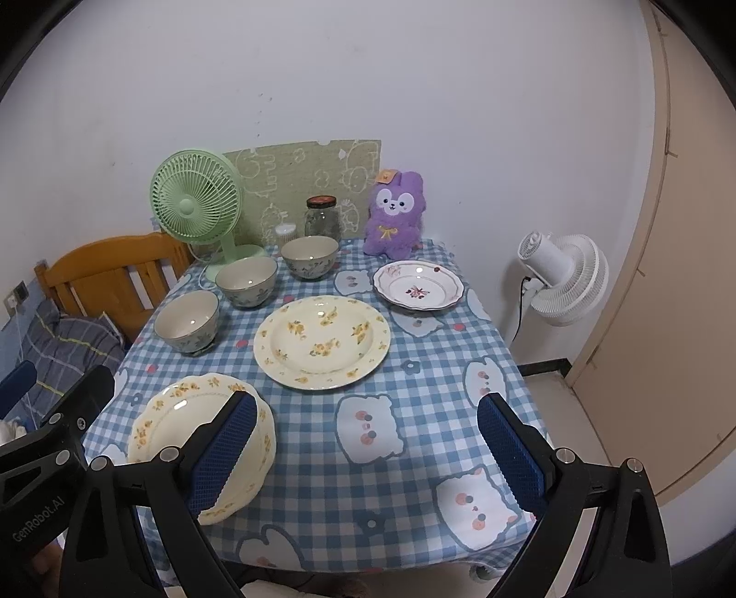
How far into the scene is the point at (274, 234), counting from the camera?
73.2 cm

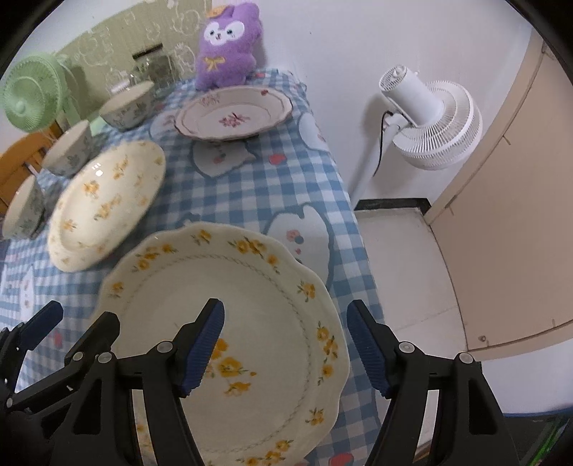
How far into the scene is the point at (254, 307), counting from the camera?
16.4 cm

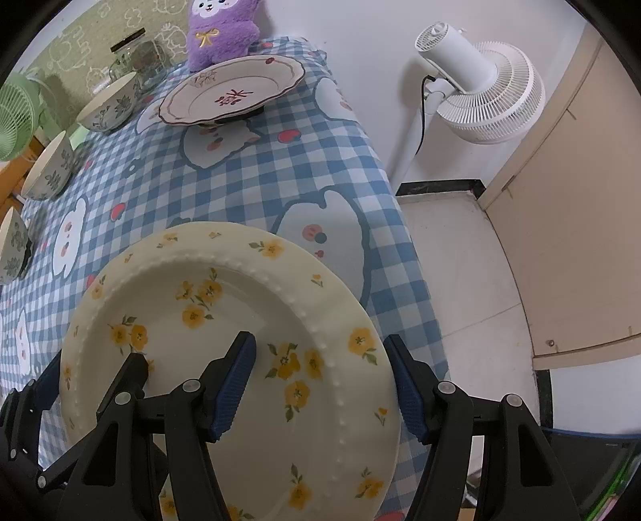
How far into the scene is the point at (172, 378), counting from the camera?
11.9 cm

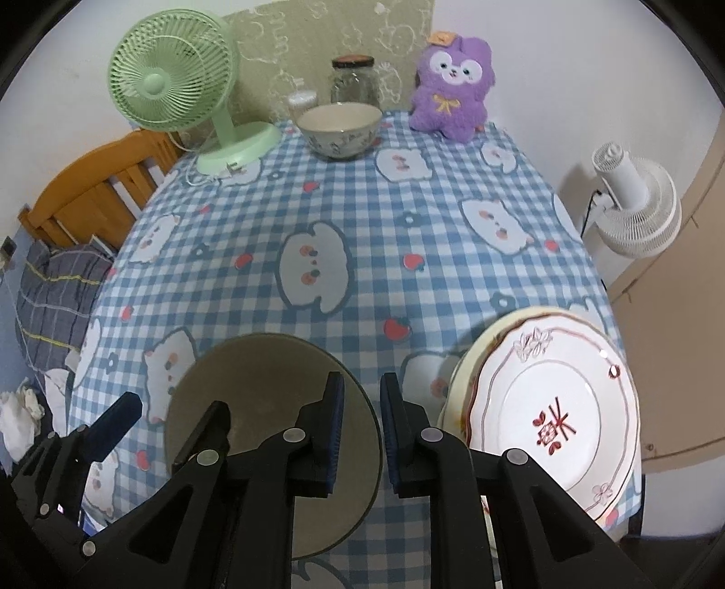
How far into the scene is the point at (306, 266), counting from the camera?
28.3 cm

